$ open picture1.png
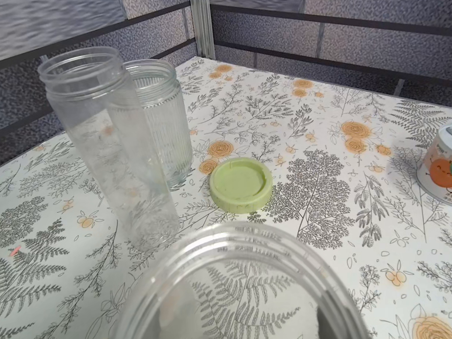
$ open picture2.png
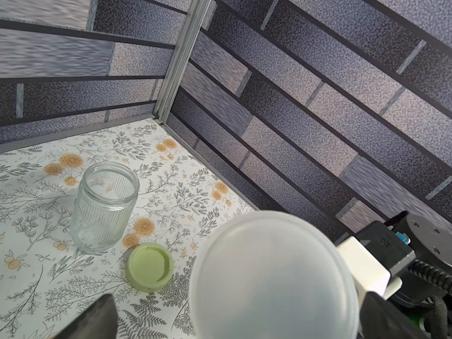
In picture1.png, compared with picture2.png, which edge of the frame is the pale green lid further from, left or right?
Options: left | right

left

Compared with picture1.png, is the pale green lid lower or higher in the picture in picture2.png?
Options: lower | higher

lower

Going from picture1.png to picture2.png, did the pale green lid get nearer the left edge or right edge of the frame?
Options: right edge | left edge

left edge

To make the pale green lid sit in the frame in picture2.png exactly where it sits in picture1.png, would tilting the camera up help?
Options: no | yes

no

